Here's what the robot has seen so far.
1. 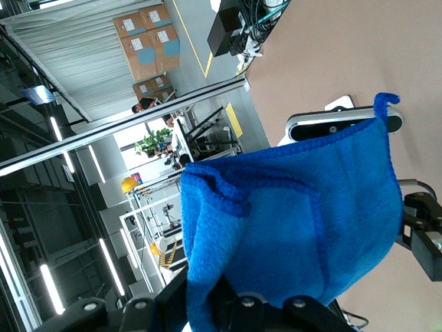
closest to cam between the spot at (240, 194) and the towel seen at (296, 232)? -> the spot at (240, 194)
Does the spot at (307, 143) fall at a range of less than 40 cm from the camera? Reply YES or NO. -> YES
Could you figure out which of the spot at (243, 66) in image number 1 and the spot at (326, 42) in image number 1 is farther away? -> the spot at (243, 66) in image number 1
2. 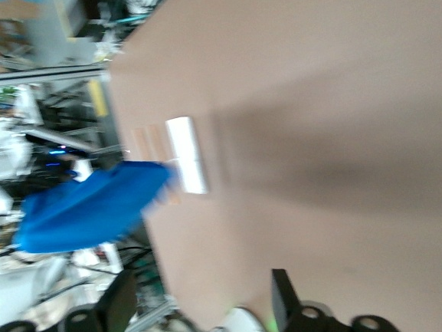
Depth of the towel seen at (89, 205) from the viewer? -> 34.1 cm
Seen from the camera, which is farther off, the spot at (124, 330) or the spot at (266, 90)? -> the spot at (266, 90)
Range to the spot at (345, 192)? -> 51.2 cm
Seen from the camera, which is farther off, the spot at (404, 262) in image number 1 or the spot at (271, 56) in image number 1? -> the spot at (271, 56) in image number 1
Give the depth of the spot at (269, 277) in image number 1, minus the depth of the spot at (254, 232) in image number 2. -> -57.8 cm
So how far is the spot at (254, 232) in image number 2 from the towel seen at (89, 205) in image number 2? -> 48.1 cm
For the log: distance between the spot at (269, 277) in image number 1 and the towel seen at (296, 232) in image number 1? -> 3.0 cm
